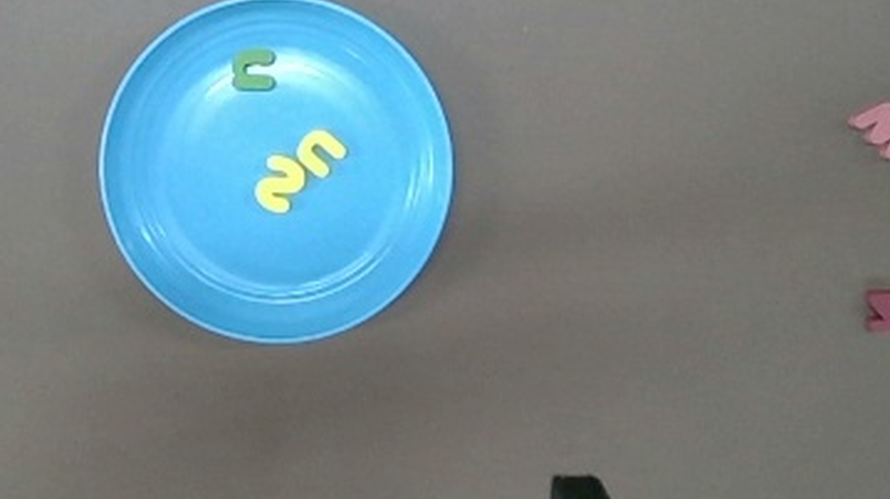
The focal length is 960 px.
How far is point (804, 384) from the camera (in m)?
0.577
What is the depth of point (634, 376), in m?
0.575
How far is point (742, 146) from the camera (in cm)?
56.3
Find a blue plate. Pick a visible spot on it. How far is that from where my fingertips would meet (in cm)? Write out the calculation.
Where the fingertips would meet: pixel (271, 496), depth ≈ 16.4 cm
Blue plate: pixel (300, 265), depth ≈ 55.7 cm
Ahead = object depth - fingertip depth = 55.7 - 16.4 = 39.3 cm
Right of the fingertips ≈ -0.8 cm
Down from the fingertips ≈ 1.4 cm
Total distance = √(ahead² + right² + down²) = √(39.3² + (-0.8)² + 1.4²) = 39.3 cm
